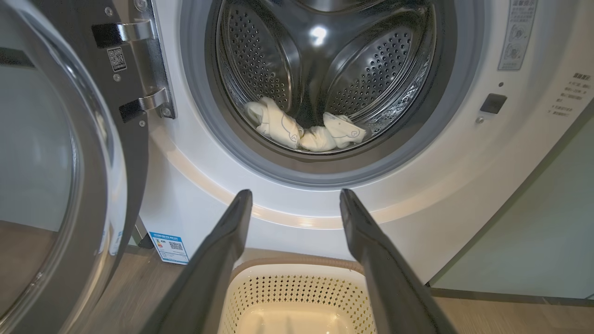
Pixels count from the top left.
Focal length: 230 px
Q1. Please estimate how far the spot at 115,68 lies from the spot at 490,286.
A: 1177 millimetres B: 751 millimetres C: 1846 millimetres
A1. B

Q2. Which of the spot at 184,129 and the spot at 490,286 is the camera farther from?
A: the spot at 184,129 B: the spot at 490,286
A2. B

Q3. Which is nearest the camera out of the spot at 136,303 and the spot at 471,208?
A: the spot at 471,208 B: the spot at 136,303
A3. A

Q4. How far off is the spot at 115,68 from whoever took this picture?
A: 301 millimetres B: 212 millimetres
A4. B

